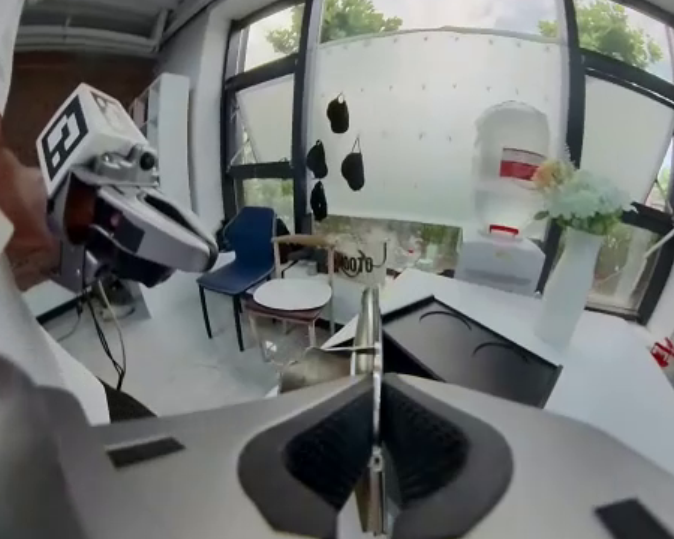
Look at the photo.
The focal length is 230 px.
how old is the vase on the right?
can't tell from a photo.
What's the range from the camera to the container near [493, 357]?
Around 0.8 feet.
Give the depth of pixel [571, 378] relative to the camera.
Around 0.8 feet.
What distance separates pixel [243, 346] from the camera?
Around 4.7 feet.
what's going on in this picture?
a gripper's closed jaws hold a thin metallic object by a white surface with a black tray and a vase of flowers, with chairs, big windows and another gripper-like device in the room.
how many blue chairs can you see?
there's one blue chair.
